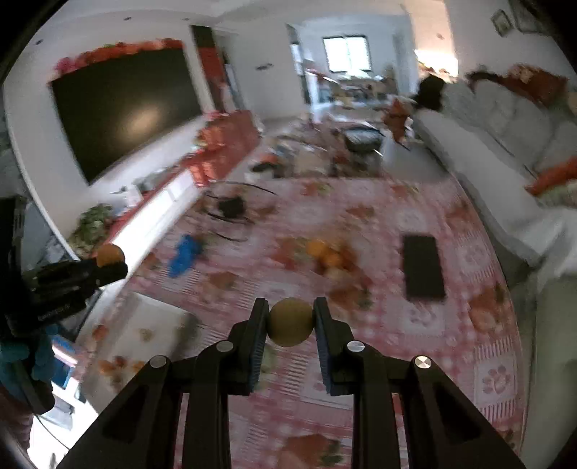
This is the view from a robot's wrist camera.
Pixel (238, 350) vs pixel (199, 275), which is nearer the lens? Answer in a sentence. Between pixel (238, 350) and pixel (199, 275), the one that comes first in depth is pixel (238, 350).
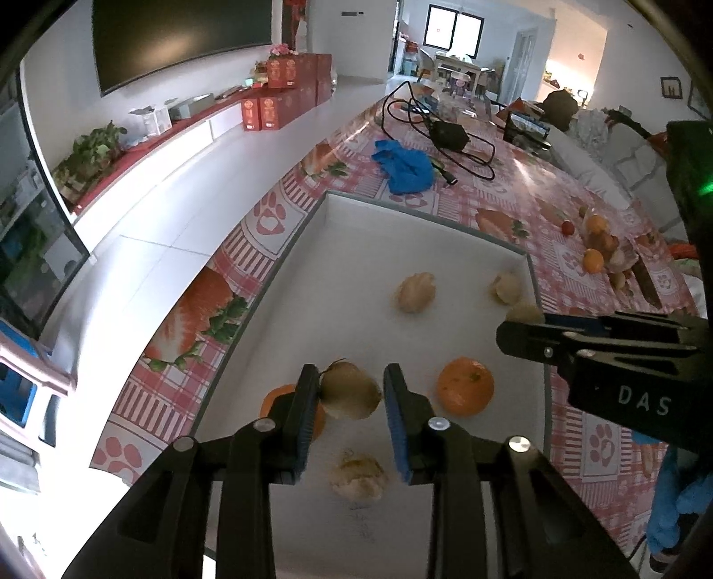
Pixel (282, 511) vs the white tray located at (321, 250), which is nearer the lens? Answer in a sentence. Between pixel (282, 511) and the white tray located at (321, 250), the one that comes first in depth is pixel (282, 511).
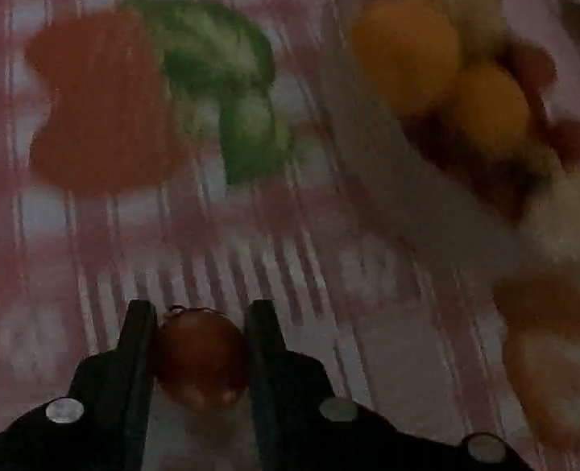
Pixel (60, 295) vs pixel (304, 62), which is nearer the lens? Answer in a sentence. Between pixel (60, 295) and pixel (304, 62), the one that comes first in depth is pixel (60, 295).
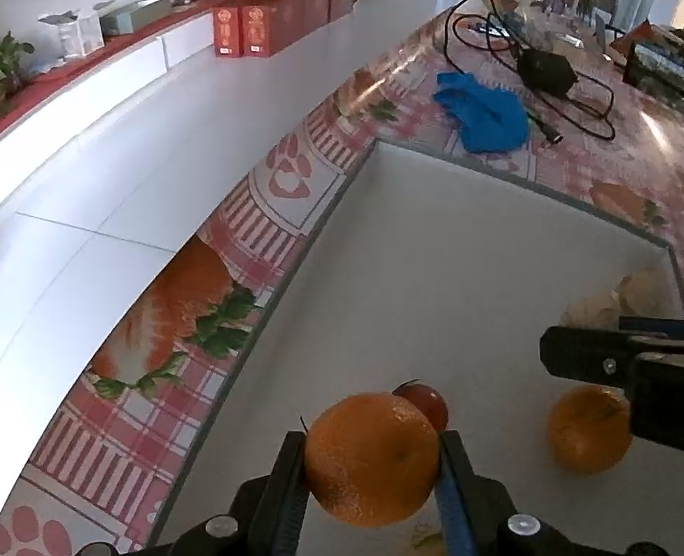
Pixel (85, 227) vs the white tray located at (451, 250), which is nearer the lens? Answer in a sentence. Between pixel (85, 227) and the white tray located at (451, 250), the one that comes first in depth is the white tray located at (451, 250).
